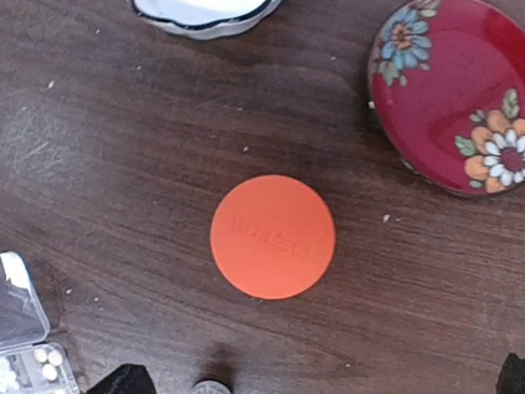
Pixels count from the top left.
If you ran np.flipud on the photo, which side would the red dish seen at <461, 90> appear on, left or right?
Right
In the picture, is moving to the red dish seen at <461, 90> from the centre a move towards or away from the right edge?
Towards
